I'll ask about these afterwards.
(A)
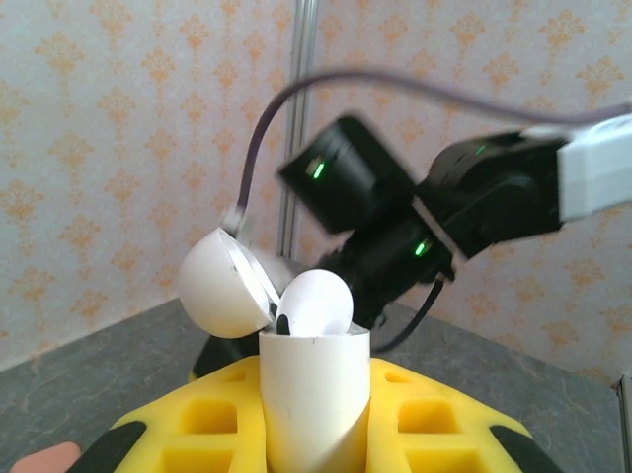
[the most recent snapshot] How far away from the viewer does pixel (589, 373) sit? Approximately 67.8cm
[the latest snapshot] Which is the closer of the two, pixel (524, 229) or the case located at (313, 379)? The case located at (313, 379)
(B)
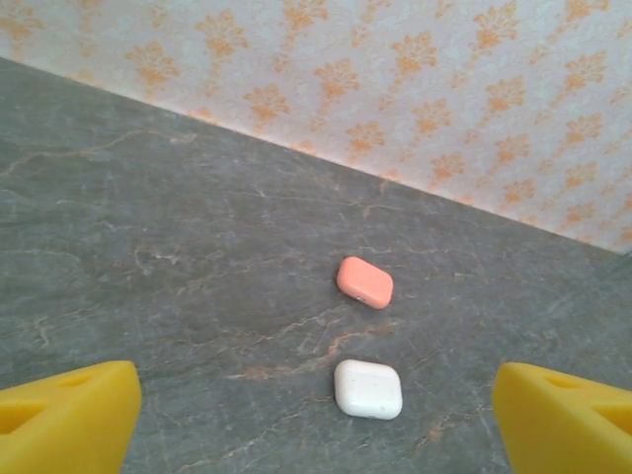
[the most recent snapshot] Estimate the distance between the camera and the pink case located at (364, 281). Approximately 39.0cm
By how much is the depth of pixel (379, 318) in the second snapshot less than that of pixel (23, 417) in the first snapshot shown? 6.1cm
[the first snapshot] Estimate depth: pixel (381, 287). Approximately 25.6cm
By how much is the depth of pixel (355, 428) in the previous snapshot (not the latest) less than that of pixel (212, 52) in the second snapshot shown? 38.7cm
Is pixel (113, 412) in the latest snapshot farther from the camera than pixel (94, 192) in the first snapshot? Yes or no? No
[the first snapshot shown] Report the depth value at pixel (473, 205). Approximately 22.1cm
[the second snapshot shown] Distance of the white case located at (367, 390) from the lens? Approximately 31.6cm
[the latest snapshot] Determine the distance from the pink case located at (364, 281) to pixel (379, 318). Approximately 4.1cm
